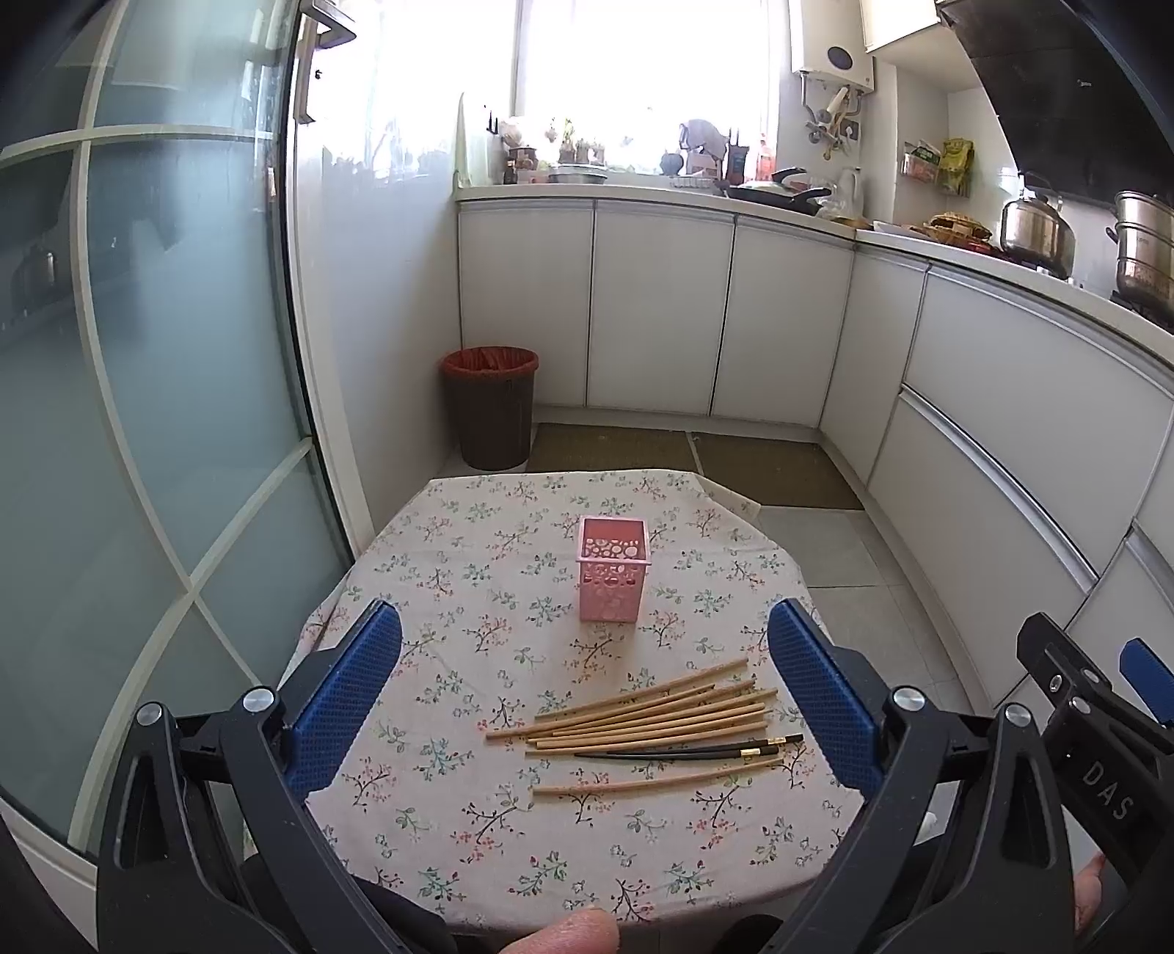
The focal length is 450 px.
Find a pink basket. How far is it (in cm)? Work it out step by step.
Pixel: (613, 544)
Edge pixels: (610, 620), (614, 517)
Size in the image = sqrt((614 - 610)^2 + (620 - 517)^2) = 103 px
Actual size ≈ 12.0 cm
Distance = focal length * actual size / size in the image = 450 * 12.0 / 103 = 52.4 cm
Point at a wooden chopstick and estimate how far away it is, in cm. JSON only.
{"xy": [764, 763], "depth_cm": 35.0}
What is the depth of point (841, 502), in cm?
120.2
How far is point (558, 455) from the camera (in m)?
1.349
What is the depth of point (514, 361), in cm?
129.7
